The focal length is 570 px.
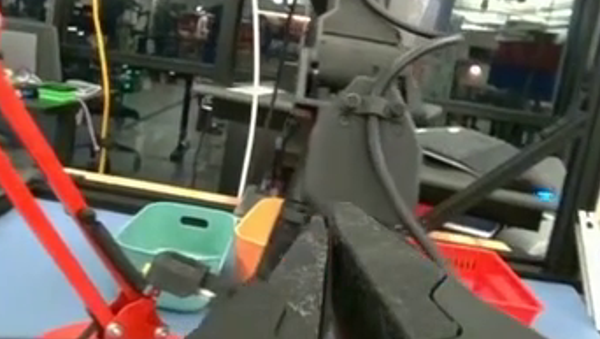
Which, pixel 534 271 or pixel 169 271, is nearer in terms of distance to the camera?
pixel 169 271

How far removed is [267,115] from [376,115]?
856 millimetres

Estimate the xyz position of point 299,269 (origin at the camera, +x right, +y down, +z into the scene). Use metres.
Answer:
(0.000, 0.013, 0.077)

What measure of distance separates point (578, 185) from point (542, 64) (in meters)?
2.749

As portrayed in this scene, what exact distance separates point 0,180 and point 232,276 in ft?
1.205

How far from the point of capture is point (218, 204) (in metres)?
0.833

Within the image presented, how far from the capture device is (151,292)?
36.2 centimetres

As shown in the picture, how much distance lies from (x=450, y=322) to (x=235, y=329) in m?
0.023

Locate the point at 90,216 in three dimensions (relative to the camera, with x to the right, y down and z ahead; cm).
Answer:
(-12.0, 2.7, 31.9)

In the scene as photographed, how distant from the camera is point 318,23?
39.2 centimetres

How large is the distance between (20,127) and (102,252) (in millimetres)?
91

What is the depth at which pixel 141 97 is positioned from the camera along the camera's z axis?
11.709ft

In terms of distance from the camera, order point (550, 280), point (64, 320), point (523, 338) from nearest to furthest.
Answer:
point (523, 338)
point (64, 320)
point (550, 280)

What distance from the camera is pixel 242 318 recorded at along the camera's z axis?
0.064m

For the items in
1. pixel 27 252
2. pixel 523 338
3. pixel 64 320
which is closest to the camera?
pixel 523 338

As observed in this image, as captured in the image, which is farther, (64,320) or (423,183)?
(423,183)

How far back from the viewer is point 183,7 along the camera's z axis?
128.09 inches

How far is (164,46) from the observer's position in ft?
10.871

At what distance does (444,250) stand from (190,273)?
1.375 ft

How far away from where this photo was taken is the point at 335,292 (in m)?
0.091

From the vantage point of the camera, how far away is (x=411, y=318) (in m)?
0.066

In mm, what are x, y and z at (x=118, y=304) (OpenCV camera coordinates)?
(-115, 85, 358)

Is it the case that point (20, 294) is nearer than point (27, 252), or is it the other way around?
point (20, 294)
